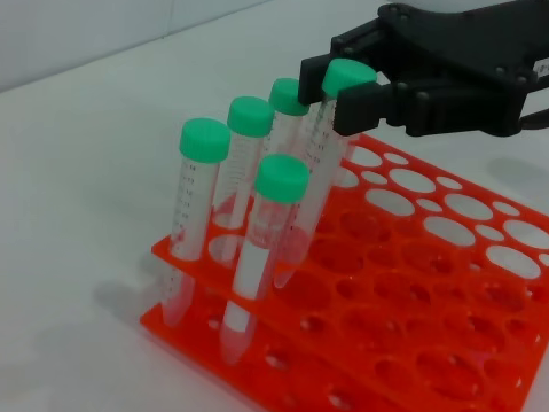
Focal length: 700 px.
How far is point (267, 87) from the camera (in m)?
0.63
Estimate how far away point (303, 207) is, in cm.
33.0
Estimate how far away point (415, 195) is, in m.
0.42
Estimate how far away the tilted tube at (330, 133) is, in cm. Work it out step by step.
Physical size ≈ 9.9 cm
Edges: (286, 262), (356, 61)
Size in pixels = √((356 − 286)² + (262 − 61)²) = 213 px
Depth = focal length × physical size ÷ size in pixels = 700 × 9.9 ÷ 213 = 32.5 cm
